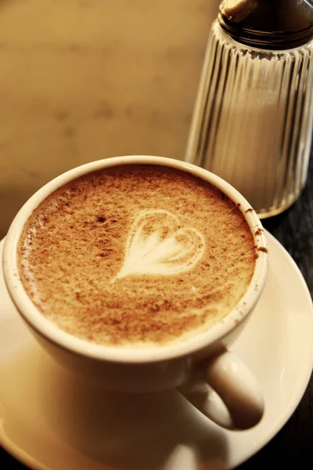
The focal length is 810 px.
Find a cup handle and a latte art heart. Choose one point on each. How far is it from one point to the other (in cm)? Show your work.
Cup handle: at (225, 392), depth ≈ 28.0 cm
Latte art heart: at (160, 245), depth ≈ 32.7 cm
Difference in the image plane ≈ 5.4 cm
Depth difference = 32.7 - 28.0 = 4.7 cm
Distance = sqrt(difference in the image plane^2 + depth difference^2) = sqrt(5.4^2 + 4.7^2) = 7.2 cm
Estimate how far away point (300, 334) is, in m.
0.34
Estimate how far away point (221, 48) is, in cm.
37.3
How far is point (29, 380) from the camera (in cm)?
32.3
